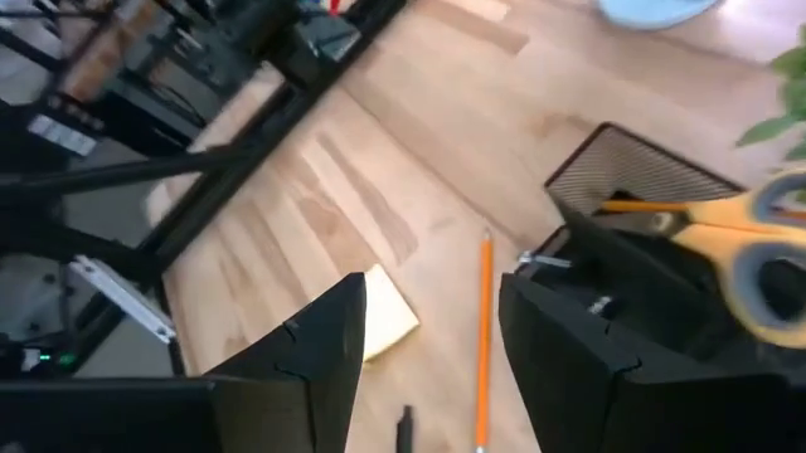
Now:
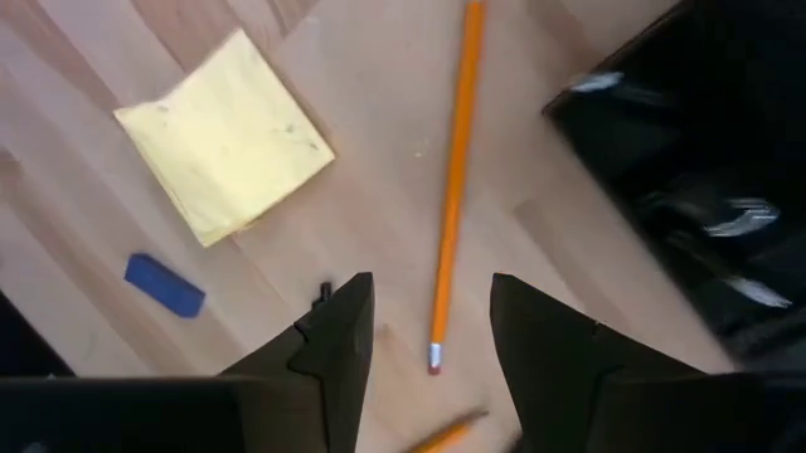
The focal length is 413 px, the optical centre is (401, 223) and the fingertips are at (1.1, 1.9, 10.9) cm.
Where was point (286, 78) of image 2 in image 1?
[397, 284]
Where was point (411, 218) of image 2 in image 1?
[460, 362]
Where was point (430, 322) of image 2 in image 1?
[475, 434]
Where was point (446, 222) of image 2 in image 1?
[481, 359]
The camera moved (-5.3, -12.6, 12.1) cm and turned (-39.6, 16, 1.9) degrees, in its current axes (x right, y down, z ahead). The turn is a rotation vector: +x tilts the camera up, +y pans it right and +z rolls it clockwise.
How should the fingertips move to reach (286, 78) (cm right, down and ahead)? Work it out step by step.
Match in image 1: (397, 284)
Lens distortion: small
Without the rotation = (397, 284) rotated by (39.6, -16, -1.9) degrees = (259, -32)
Disparity in y = -32 - 78 = -110 px
Pixels from centre = -32 - 223 = -255 px
Depth = (focal length * move down - pixels from centre * move ahead) / disparity = (413 * (-12.6) - (-255) * 12.1) / (-110) = (-5203.8 - (-3085.5)) / (-110) = -2118.3 / (-110) = 19.3 cm
Right of the camera = (x - centre x) * depth / focal length = (286 - 401) * 19.3 / 413 = -5.4 cm
Down from the camera = (y - centre y) * depth / focal length = (78 - 223) * 19.3 / 413 = -6.8 cm
From the fingertips = (right, down, depth) - fingertips = (-5.4, -6.8, 19.3) - (1.1, 1.9, 10.9) = (-6.5, -8.7, 8.4) cm
Between the fingers? no
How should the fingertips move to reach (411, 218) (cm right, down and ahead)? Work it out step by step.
Match in image 1: (460, 362)
Lens distortion: small
Without the rotation = (460, 362) rotated by (39.6, -16, -1.9) degrees = (339, 62)
Disparity in y = 62 - 218 = -156 px
Pixels from centre = 62 - 223 = -161 px
Depth = (focal length * move down - pixels from centre * move ahead) / disparity = (413 * (-12.6) - (-161) * 12.1) / (-156) = (-5203.8 - (-1948.1)) / (-156) = -3255.7 / (-156) = 20.9 cm
Right of the camera = (x - centre x) * depth / focal length = (411 - 401) * 20.9 / 413 = 0.5 cm
Down from the camera = (y - centre y) * depth / focal length = (218 - 223) * 20.9 / 413 = -0.3 cm
From the fingertips = (right, down, depth) - fingertips = (0.5, -0.3, 20.9) - (1.1, 1.9, 10.9) = (-0.6, -2.2, 10.0) cm
Between the fingers? no
